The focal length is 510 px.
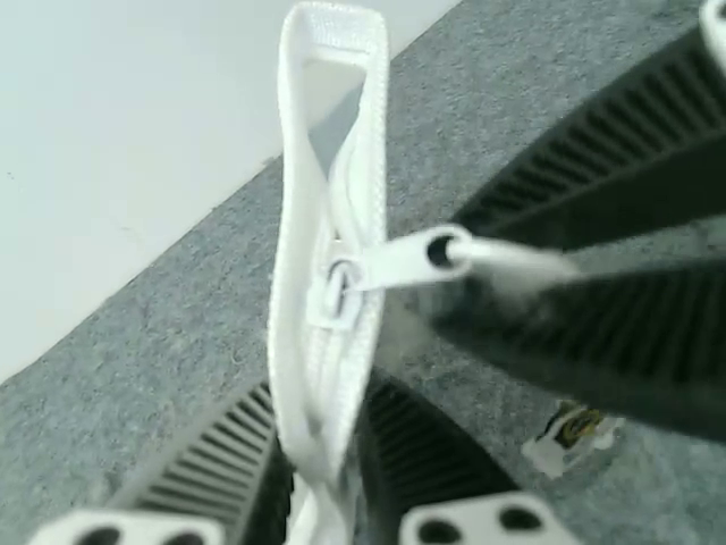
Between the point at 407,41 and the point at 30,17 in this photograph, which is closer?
the point at 30,17

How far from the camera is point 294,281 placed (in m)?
0.101

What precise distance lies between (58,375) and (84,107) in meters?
0.225

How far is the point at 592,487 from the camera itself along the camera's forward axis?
21.7cm

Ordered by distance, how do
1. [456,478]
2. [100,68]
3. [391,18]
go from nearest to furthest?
[456,478]
[100,68]
[391,18]

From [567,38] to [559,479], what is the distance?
0.347 m

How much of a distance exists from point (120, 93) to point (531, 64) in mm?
325

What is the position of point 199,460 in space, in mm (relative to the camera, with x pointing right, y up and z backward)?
(-29, -33, -91)

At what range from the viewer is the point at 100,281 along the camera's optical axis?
0.472 meters

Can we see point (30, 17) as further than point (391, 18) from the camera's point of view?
No

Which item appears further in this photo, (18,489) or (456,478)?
(18,489)

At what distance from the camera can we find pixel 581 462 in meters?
0.224

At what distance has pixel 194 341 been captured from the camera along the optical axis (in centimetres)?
39.3

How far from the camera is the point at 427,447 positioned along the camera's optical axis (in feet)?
0.299

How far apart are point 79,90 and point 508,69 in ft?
1.094

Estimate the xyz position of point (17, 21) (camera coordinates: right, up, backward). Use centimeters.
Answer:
(-22.7, 16.8, -33.6)

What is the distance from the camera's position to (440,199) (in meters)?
0.379

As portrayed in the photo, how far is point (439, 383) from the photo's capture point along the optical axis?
10.74 inches

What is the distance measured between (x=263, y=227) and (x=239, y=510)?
0.378 m

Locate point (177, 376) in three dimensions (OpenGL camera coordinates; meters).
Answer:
(-0.135, -0.074, -0.377)

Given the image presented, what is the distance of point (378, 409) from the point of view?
0.335 ft

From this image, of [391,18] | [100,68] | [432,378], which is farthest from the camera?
[391,18]

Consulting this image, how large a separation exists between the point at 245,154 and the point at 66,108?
15.3 cm
